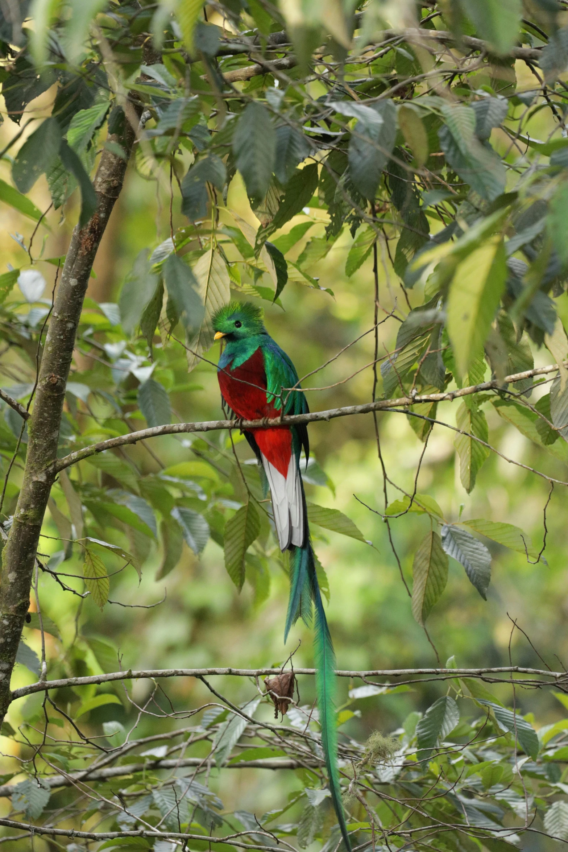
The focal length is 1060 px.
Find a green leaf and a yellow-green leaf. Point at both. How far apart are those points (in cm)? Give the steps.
Green leaf: pixel (474, 301), depth ≈ 96.9 cm
Yellow-green leaf: pixel (428, 576), depth ≈ 156.1 cm
Difference across the image ≈ 33.8 cm
Depth difference = 156.1 - 96.9 = 59.2 cm
Distance = √(difference across the image² + depth difference²) = √(33.8² + 59.2²) = 68.2 cm
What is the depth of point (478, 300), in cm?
96.9
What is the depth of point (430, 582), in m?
1.560
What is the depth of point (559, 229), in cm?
96.5
